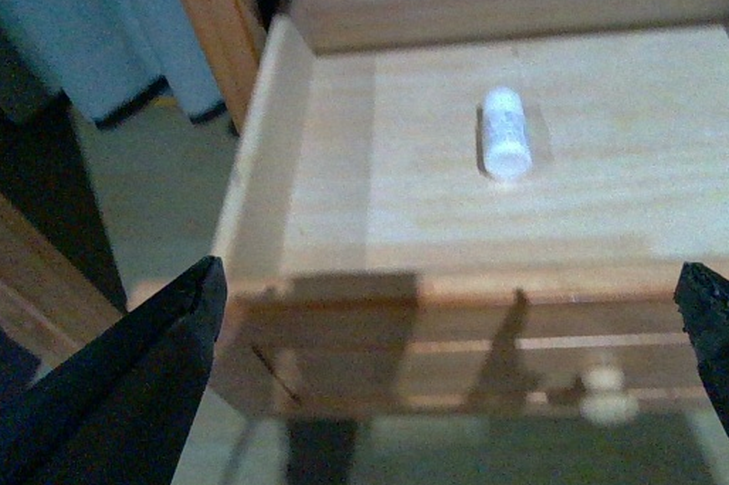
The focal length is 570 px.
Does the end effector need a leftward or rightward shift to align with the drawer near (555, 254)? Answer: Right.
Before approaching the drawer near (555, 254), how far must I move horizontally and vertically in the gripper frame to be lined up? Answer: Right: 8.2 cm, then down: 14.0 cm.
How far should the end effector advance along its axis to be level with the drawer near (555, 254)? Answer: 17.9 cm.
